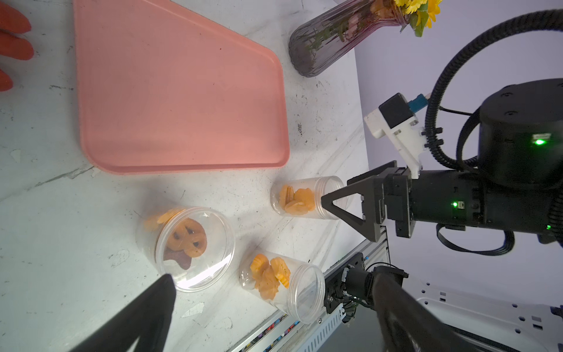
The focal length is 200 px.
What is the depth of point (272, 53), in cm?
39.6
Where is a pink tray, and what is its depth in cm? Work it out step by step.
Pixel: (182, 96)
Endpoints: (77, 88), (283, 78)
Size in pixels = √((283 − 77)² + (88 − 78)²) = 206 px
Physical size ≈ 31.9 cm
Distance = focal length × physical size / size in pixels = 200 × 31.9 / 206 = 31.0 cm
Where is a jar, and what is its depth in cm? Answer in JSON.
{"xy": [294, 294], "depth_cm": 24.3}
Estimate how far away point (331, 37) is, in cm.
39.0
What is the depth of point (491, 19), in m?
0.49
